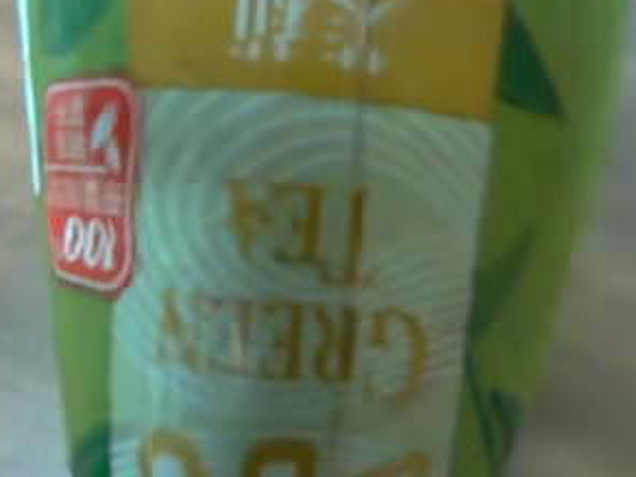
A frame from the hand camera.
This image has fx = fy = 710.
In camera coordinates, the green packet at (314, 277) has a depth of 5.7 centimetres.
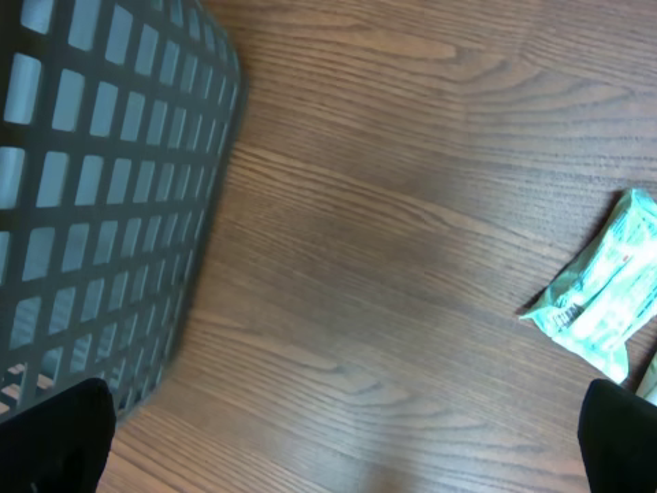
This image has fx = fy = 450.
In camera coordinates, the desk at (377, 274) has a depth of 38.5 centimetres.
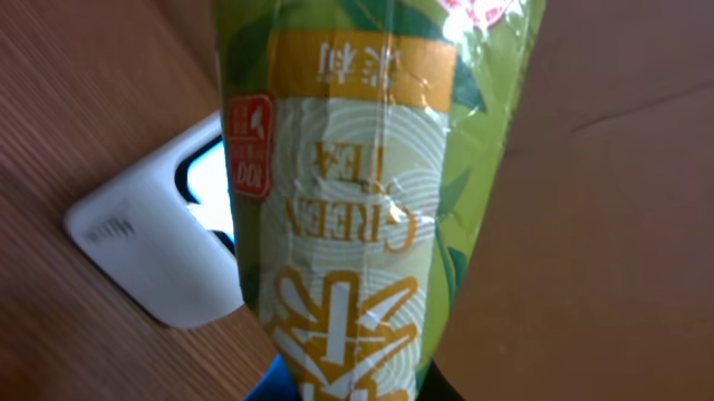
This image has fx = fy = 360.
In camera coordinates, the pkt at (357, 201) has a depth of 5.5 centimetres.
